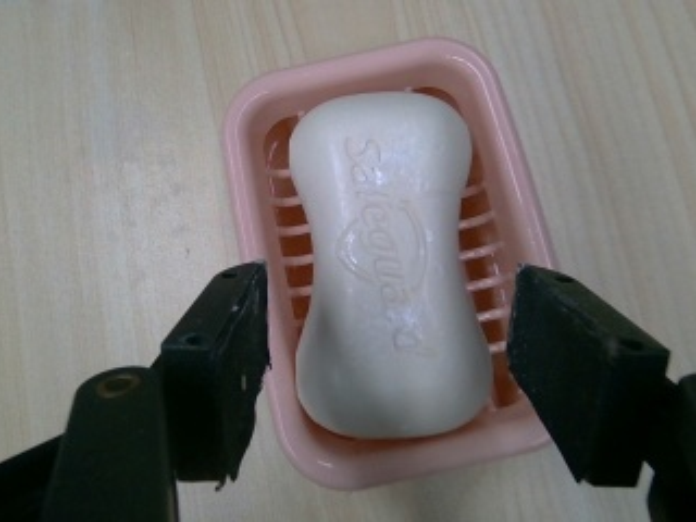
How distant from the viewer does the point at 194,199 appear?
172 millimetres

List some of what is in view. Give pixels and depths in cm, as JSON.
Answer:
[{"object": "soap dish", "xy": [255, 120], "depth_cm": 14.0}, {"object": "white soap bar", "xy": [394, 266], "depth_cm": 11.6}]

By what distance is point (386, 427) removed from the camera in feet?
0.386

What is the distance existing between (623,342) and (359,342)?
60mm

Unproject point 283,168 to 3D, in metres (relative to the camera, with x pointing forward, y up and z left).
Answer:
(0.140, 0.027, 0.019)

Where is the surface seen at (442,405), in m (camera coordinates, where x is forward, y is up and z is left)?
(0.115, -0.035, -0.023)

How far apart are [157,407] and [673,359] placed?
165 millimetres

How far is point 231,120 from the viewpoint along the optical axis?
0.458 feet

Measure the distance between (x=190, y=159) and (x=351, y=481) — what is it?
0.123 m

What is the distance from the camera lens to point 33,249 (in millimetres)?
171

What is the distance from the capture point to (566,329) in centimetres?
7.8

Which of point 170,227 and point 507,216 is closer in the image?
point 507,216

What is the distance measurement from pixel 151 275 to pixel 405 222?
0.100m

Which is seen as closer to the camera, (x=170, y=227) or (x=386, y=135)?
(x=386, y=135)

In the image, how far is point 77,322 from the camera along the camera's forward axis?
166 millimetres

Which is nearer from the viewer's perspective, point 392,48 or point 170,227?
point 392,48

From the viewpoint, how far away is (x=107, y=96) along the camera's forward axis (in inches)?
7.10

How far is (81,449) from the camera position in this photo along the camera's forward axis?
0.054m
